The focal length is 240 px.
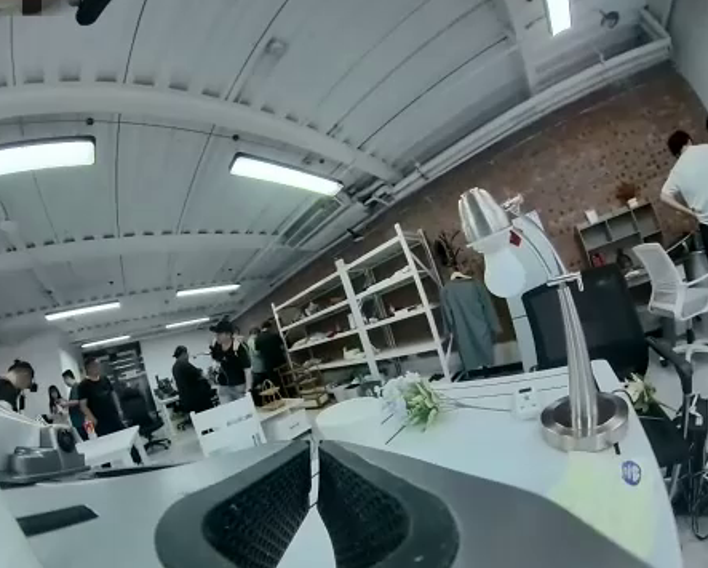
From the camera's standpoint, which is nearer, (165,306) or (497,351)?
(497,351)

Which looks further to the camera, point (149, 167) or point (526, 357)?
point (526, 357)

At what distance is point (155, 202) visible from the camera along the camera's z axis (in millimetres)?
1967

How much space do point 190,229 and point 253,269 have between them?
1723 millimetres

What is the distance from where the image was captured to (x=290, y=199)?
302.9 centimetres

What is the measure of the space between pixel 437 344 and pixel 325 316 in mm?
2073

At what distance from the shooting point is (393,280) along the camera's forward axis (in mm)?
2853

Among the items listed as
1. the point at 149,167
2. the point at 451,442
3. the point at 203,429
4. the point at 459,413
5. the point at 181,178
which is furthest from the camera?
the point at 181,178

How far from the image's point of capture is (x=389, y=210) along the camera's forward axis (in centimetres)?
348.1

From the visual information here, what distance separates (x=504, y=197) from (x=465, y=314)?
1.391 meters

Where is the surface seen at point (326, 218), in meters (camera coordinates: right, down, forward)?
(-0.359, -0.906, 3.305)

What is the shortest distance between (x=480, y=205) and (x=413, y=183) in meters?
2.926

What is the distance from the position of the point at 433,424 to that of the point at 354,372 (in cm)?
348.7

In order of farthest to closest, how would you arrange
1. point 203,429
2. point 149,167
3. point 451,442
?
point 149,167 > point 203,429 > point 451,442

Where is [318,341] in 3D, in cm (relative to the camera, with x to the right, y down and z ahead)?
(-53.8, 89.0, 363.5)

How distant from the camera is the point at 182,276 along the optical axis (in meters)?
3.672

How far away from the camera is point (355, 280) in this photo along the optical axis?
150.29 inches

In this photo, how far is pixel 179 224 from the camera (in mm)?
2460

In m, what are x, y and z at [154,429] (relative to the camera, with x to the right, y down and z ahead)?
(-3.208, 2.290, 2.634)

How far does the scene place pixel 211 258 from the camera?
140.11 inches

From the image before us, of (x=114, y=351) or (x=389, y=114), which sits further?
(x=114, y=351)

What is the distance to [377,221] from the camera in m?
3.616

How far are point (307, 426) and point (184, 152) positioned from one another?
2.979m
